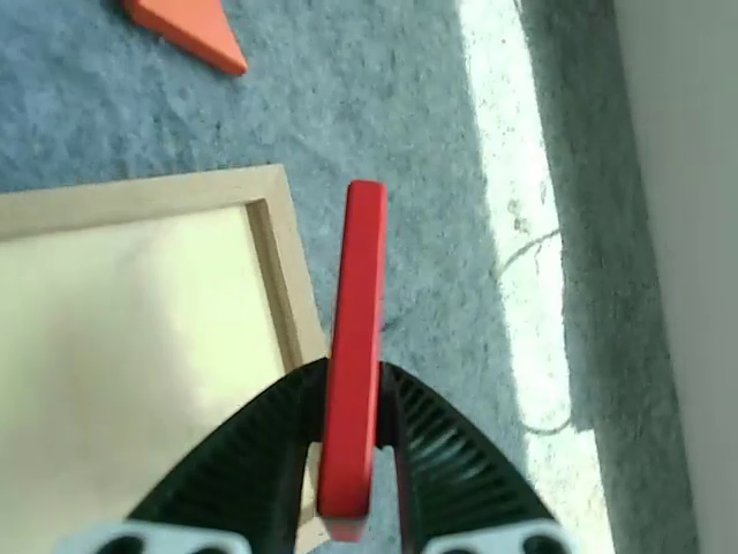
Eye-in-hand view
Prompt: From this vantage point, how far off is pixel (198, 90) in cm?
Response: 16.1 cm

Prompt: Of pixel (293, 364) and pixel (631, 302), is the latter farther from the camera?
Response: Yep

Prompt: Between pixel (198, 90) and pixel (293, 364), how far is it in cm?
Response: 9.1 cm

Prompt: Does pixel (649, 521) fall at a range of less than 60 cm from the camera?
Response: Yep

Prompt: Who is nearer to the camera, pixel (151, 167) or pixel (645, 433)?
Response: Pixel (151, 167)

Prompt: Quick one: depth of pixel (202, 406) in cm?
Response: 15.5 cm

